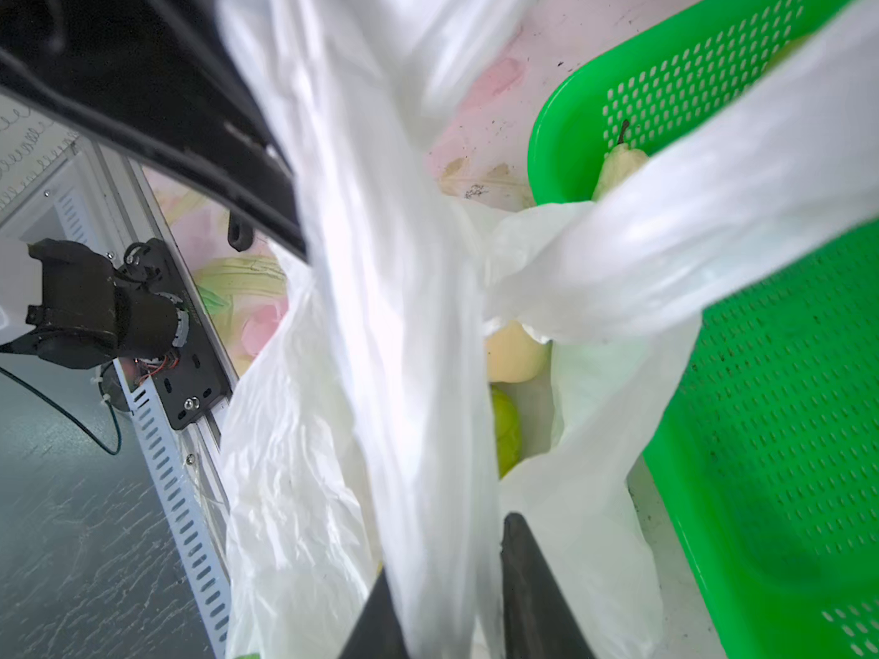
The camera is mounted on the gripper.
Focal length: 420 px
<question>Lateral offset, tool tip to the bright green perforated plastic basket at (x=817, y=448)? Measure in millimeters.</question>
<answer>Right: 242 mm.</answer>
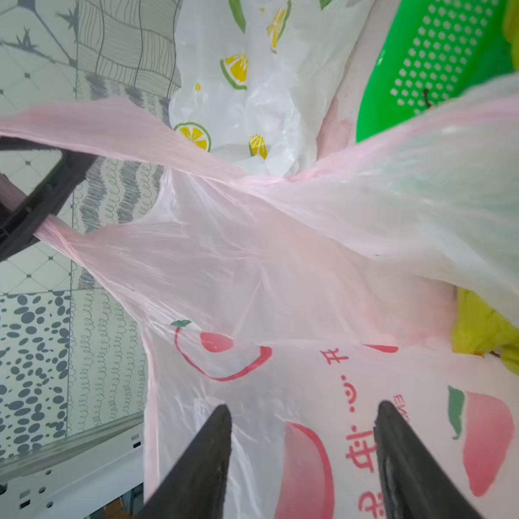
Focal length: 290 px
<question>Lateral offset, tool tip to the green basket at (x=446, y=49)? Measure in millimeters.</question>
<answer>Right: 123 mm.</answer>
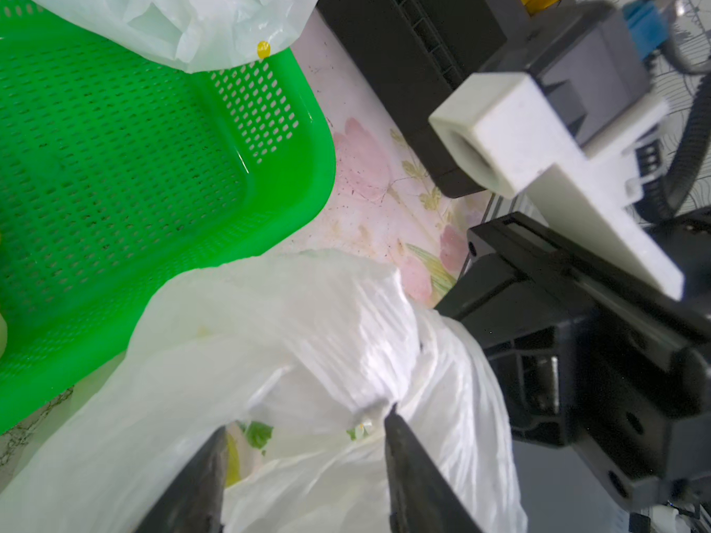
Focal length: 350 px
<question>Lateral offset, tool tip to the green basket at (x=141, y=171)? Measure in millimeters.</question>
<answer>Left: 142 mm.</answer>
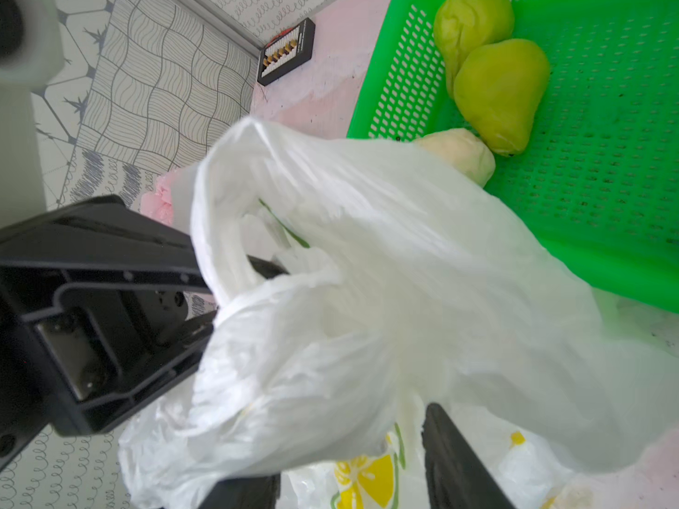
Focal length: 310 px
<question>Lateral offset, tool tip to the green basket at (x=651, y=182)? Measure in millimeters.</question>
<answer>Right: 222 mm.</answer>
